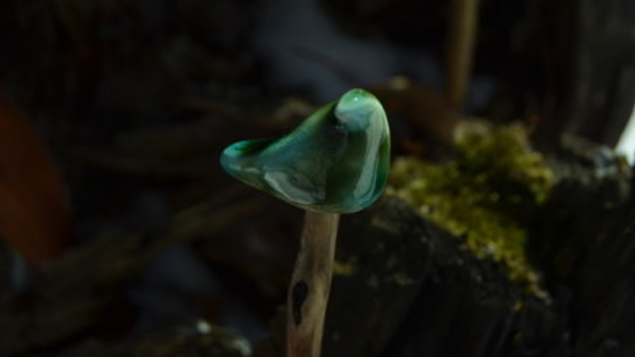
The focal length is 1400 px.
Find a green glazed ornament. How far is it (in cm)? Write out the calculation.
Pixel: (321, 157)
Endpoints: (232, 176), (389, 141)
Span in pixels = √((389 − 232)² + (176 − 141)²) = 161 px
Real span ≈ 2.9 cm
Distance = focal length × real span ÷ span in pixels = 1400 × 2.9 ÷ 161 = 25.2 cm
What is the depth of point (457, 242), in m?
0.31
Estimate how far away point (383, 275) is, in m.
0.31
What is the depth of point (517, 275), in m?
0.31
